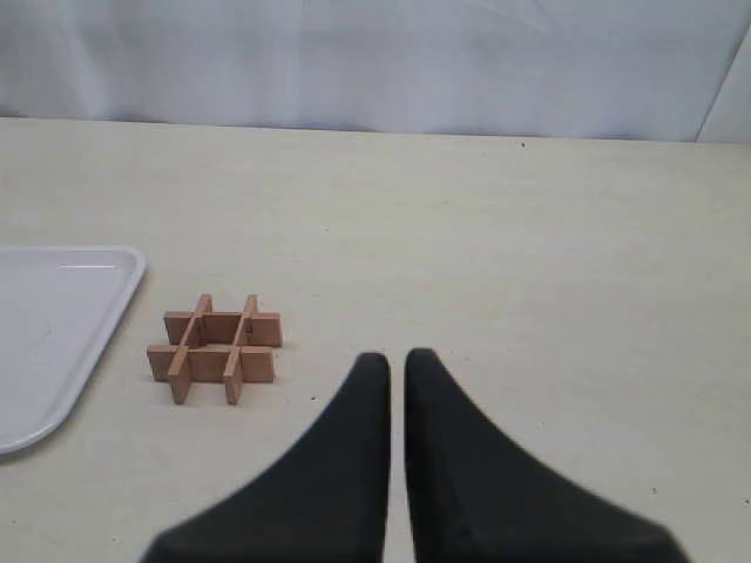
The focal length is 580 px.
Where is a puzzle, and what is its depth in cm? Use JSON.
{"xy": [215, 348], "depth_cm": 35.7}
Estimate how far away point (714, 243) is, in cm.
50.1
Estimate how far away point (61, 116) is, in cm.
68.4
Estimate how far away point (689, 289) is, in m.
0.45
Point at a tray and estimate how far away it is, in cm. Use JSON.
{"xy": [47, 318], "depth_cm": 40.6}
